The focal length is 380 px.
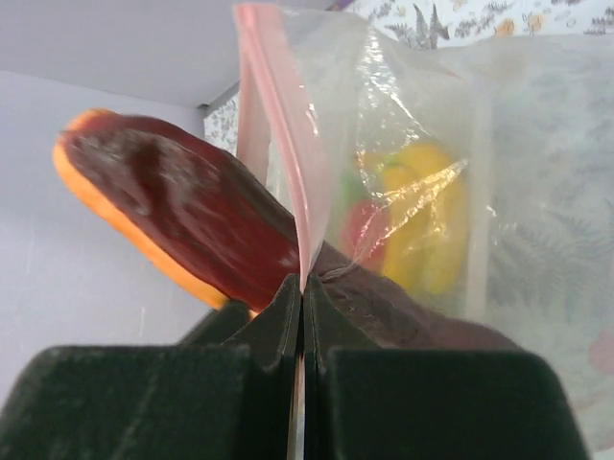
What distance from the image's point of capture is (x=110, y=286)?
730 mm

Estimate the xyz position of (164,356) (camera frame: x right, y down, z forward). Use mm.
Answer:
(-13, 11, 34)

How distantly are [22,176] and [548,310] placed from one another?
810 mm

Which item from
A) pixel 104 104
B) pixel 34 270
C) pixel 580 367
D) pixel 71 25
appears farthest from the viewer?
pixel 104 104

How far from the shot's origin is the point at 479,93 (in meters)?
0.381

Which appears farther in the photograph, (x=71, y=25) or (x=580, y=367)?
(x=71, y=25)

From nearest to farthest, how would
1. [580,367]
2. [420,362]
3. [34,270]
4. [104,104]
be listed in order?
[420,362]
[580,367]
[34,270]
[104,104]

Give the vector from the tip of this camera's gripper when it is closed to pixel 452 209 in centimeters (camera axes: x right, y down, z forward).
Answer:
(14.9, -4.4, 23.4)

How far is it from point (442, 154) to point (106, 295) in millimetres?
658

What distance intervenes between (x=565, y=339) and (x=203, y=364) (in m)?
0.386

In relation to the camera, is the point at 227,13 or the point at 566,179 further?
the point at 227,13

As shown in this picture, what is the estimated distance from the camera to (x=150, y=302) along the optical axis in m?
0.773

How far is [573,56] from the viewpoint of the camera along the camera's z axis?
32.1 cm

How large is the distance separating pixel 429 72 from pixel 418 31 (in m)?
0.063

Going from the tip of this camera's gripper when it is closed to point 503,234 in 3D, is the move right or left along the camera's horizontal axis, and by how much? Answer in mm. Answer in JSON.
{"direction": "right", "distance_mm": 193}

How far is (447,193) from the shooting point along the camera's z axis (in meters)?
0.383

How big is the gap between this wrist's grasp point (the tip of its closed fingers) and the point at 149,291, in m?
0.711

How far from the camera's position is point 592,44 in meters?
0.311

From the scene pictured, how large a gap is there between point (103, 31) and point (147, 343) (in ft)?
1.862

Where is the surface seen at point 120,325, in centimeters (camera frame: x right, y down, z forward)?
(-36.6, 17.9, 73.3)

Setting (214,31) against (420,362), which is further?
(214,31)

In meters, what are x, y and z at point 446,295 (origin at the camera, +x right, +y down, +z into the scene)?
(0.143, 0.063, 0.386)

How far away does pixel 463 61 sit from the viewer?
39.4 cm

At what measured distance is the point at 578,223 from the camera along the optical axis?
32.0cm

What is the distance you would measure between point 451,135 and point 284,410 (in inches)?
15.37

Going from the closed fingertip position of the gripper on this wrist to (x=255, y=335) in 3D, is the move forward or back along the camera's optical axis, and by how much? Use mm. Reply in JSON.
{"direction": "back", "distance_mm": 63}

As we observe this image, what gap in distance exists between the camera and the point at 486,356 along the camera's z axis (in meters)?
0.034
